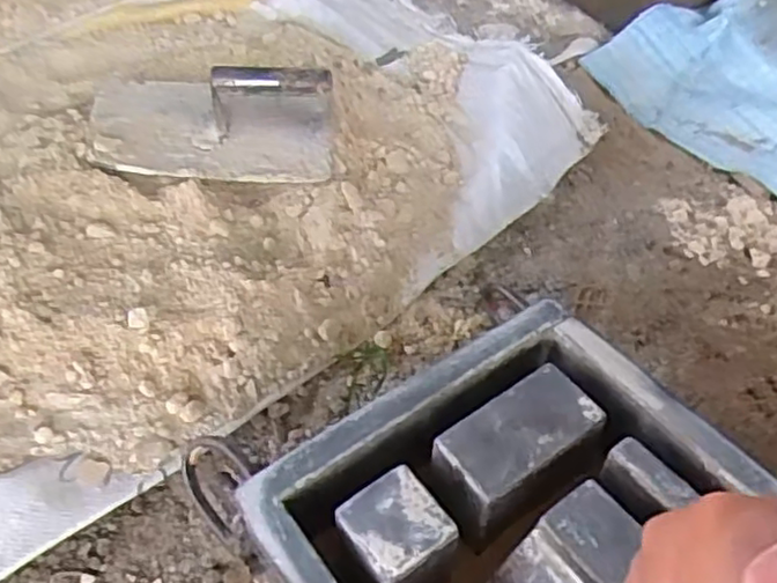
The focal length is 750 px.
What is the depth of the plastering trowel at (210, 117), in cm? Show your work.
Opposite edges: (89, 120), (331, 127)
True size ~ 22.2 cm
Size in the image = sqrt((331 - 89)**2 + (127 - 120)**2) = 242 px
Depth = focal length * true size / size in the image = 750 * 22.2 / 242 = 68.8 cm
